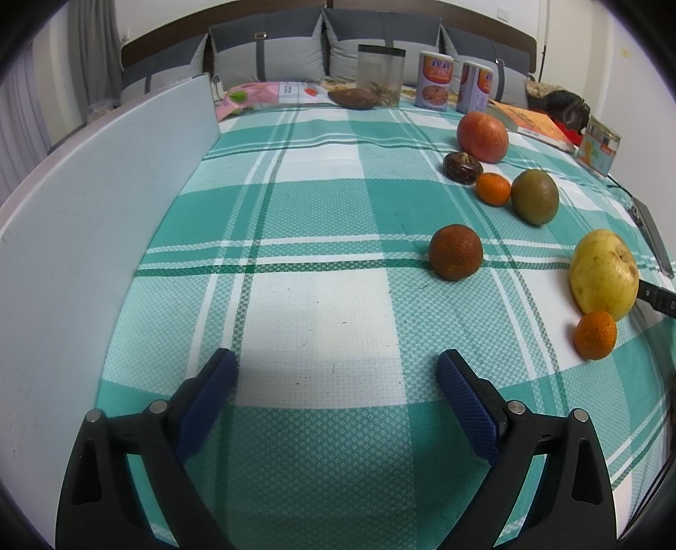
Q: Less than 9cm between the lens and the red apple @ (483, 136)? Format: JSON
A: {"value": false}
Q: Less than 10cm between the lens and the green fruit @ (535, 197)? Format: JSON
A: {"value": false}
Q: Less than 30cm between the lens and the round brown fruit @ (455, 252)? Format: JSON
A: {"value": true}
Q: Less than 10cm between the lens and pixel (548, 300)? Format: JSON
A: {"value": false}
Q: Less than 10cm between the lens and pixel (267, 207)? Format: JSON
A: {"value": false}
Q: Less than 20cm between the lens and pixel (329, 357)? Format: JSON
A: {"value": true}
